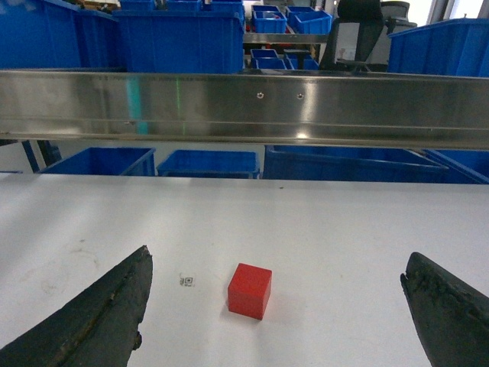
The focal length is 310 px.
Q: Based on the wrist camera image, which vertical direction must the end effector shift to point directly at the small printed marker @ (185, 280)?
Down

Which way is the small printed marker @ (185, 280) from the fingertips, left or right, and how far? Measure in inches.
Left by 3.3 inches

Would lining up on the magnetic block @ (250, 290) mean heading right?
Nope

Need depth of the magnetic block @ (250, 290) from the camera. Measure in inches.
About 11.3 inches

